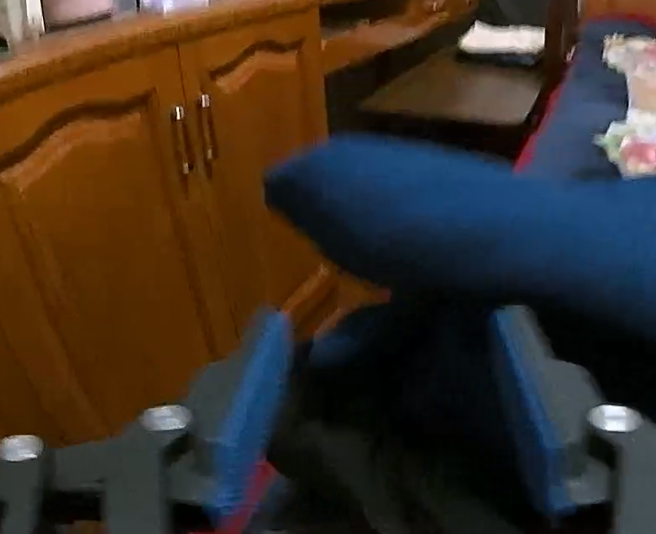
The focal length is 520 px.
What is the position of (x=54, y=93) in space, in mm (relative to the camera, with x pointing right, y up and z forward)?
(-304, 174, 485)

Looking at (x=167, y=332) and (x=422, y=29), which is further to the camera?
(x=422, y=29)

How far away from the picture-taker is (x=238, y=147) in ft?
2.547

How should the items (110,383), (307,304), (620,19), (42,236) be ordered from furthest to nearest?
(620,19), (307,304), (110,383), (42,236)

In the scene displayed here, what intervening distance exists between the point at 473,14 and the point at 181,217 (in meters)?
1.409

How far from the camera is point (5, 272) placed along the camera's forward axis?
1.579 feet

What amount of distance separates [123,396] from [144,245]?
0.211 m

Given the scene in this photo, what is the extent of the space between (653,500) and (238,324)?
840mm

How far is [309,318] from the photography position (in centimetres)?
105.6

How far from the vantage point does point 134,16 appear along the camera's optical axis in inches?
27.54

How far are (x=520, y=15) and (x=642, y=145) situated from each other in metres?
1.043

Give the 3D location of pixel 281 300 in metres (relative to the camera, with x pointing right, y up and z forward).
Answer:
(-0.087, -0.064, 0.978)

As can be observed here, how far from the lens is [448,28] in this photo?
4.919 feet

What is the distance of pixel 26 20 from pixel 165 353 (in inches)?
21.05

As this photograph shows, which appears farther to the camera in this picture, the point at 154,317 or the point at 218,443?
the point at 154,317

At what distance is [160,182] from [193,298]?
189mm

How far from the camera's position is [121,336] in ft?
2.122

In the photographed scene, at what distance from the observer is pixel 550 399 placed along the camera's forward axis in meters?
0.079

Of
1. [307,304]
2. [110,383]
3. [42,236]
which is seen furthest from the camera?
[307,304]

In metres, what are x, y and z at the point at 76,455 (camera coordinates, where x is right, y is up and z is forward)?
(-0.044, -0.033, 0.078)

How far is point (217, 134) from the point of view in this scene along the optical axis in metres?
0.727

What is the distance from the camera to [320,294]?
3.530 ft

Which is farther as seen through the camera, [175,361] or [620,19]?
[620,19]
